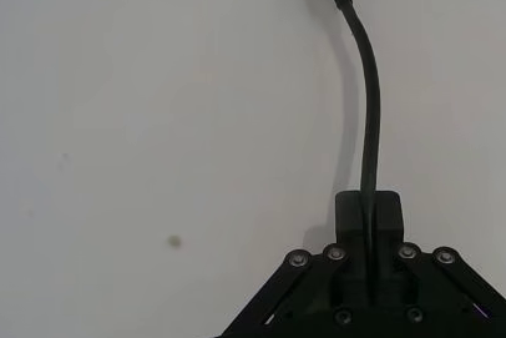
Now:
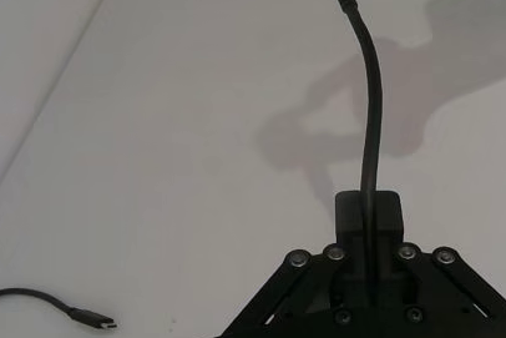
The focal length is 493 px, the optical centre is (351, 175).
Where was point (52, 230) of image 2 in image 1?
out of view
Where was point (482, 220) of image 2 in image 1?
out of view
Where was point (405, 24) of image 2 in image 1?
out of view
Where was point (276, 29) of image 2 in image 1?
out of view
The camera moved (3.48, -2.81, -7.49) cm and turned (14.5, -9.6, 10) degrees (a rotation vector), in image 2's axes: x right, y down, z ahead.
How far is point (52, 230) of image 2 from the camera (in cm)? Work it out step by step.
Match in image 1: out of view, so can't triangulate
Estimated depth ≈ 38.8 cm
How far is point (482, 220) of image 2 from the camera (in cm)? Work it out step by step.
Match in image 1: out of view, so can't triangulate
Estimated depth ≈ 26.4 cm
